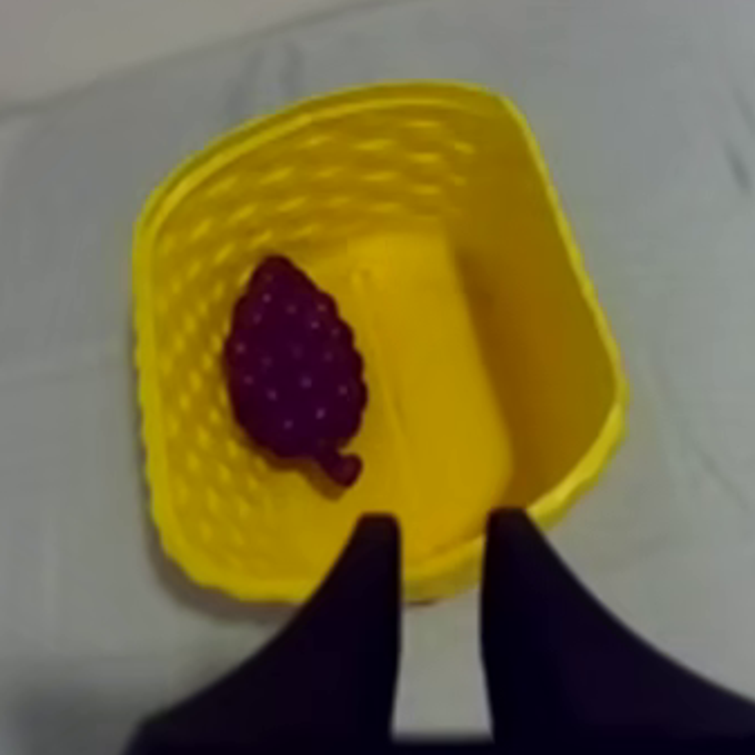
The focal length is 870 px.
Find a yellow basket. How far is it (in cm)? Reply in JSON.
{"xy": [384, 184], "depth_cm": 46.2}
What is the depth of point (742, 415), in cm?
42.4
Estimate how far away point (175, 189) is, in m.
0.407
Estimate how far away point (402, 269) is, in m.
0.487
